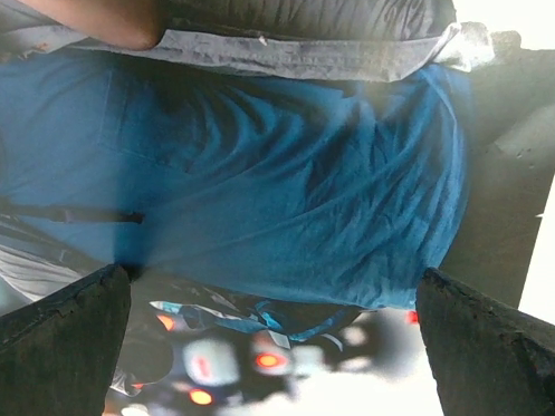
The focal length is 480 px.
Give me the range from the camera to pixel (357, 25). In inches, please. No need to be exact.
4 in

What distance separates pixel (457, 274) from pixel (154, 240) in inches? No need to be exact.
4 in

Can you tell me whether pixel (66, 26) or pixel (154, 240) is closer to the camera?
pixel (66, 26)

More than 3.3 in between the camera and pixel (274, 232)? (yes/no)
yes

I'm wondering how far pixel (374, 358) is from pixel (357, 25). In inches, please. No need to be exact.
5 in

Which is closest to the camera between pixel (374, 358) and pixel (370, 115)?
pixel (370, 115)

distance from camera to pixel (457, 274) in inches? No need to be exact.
6 in

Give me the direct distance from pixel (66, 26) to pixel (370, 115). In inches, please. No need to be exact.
3 in

